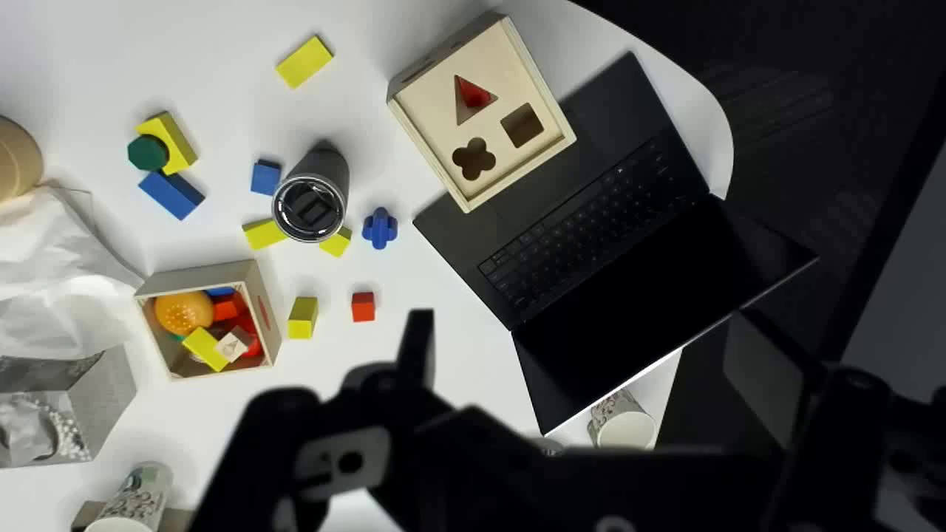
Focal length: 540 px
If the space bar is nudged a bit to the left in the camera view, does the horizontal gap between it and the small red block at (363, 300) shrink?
yes
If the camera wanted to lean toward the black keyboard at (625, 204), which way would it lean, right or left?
right
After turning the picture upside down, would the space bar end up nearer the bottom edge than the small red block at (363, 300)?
yes
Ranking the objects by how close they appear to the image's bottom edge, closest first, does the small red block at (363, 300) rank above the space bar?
yes
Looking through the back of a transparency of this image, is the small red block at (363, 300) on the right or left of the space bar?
right
